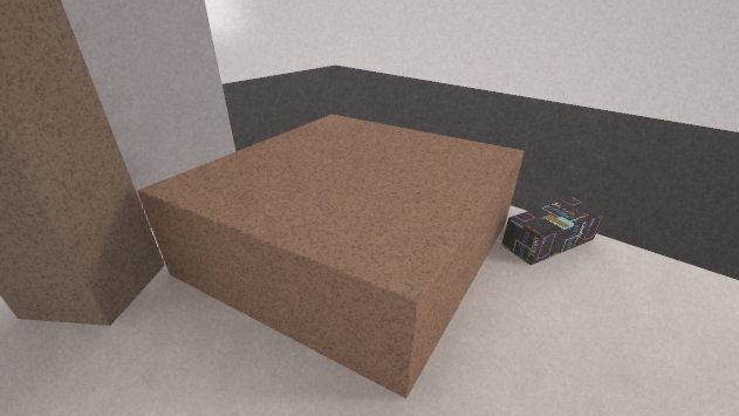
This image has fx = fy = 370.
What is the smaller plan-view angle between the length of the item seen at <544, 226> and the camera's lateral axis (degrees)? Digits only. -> 28
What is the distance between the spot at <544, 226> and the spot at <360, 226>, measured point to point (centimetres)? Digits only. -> 18.1
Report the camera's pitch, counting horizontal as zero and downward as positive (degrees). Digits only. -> 29
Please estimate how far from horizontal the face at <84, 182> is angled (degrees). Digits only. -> 90
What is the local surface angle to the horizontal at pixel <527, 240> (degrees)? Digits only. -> 90
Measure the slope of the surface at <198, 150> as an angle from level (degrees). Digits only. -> 90
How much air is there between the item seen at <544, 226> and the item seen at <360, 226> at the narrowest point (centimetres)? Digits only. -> 0.6
